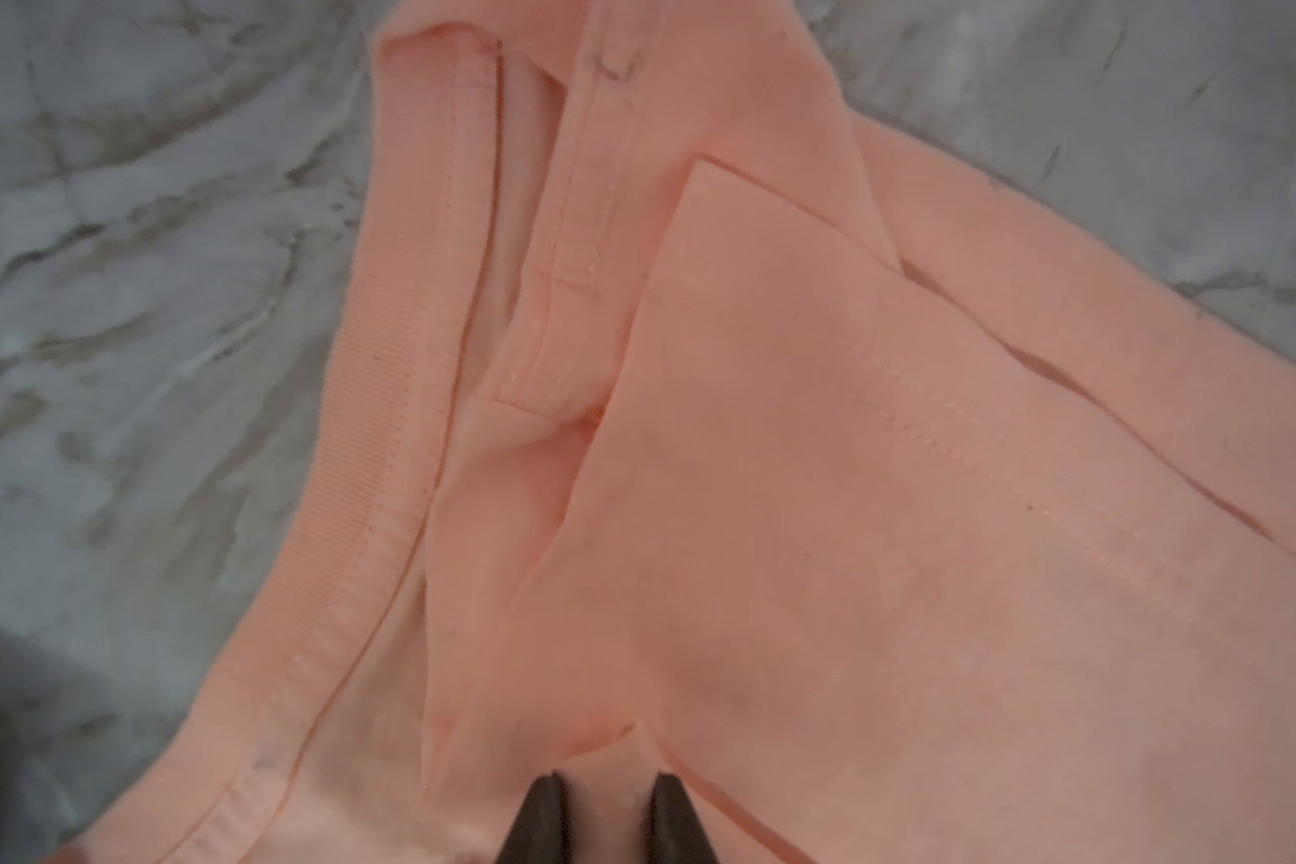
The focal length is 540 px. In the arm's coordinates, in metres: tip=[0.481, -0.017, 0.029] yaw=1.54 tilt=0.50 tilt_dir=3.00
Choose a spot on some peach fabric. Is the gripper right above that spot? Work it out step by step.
Peach fabric: pixel (851, 496)
Going straight down, the gripper lands at: (606, 815)
Gap right in the image ~ 0.049 m
Gap up in the image ~ 0.052 m
Image right, in the arm's axes = (cos(yaw), sin(yaw)) = (cos(1.54), sin(1.54)) = (0.031, 1.000)
Image up, in the arm's axes = (-sin(yaw), cos(yaw)) = (-1.000, 0.031)
Move = gap right * image right + gap up * image up = 0.049 * (0.031, 1.000) + 0.052 * (-1.000, 0.031) = (-0.050, 0.051) m
New position = tip + move = (0.481, -0.017) + (-0.050, 0.051) = (0.431, 0.034) m
Distance to move = sqrt((-0.050)**2 + 0.051**2) = 0.071 m
Lined up (within 0.02 m)? 0.071 >= 0.02, so no
